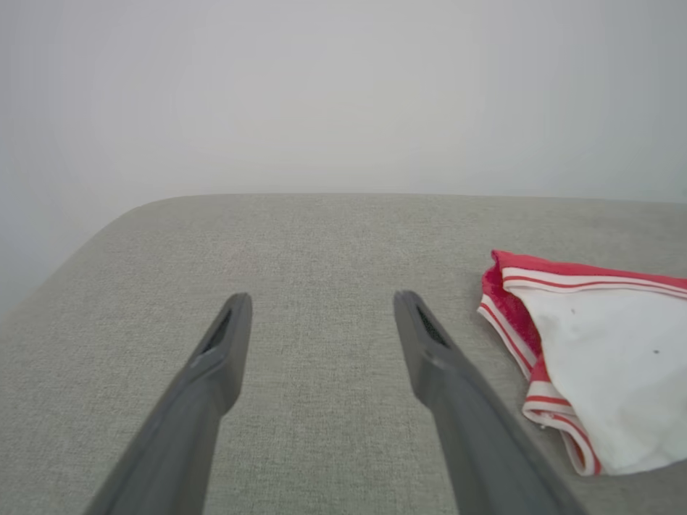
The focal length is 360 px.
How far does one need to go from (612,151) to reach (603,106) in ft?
0.274

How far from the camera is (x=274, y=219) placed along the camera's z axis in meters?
0.412

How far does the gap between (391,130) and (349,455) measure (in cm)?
48.0

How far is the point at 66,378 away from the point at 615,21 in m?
0.749

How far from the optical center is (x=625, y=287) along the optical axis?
230 mm

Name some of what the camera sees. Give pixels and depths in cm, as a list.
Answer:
- sleeve (517, 321): 24.1 cm

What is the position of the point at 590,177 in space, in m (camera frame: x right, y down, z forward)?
(0.423, -0.139, 0.622)

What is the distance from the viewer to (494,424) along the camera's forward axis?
0.065 metres

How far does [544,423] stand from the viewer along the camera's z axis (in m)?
0.201

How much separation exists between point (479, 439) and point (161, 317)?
0.902 ft

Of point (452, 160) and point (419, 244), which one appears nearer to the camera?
point (419, 244)

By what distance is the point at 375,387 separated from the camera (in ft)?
0.734

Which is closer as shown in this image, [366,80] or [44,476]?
[44,476]

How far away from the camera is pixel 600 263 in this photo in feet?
1.054

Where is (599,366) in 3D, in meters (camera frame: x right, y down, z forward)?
(0.140, 0.059, 0.201)

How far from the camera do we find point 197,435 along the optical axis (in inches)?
2.57

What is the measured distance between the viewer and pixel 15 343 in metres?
0.271

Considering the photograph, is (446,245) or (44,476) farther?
(446,245)
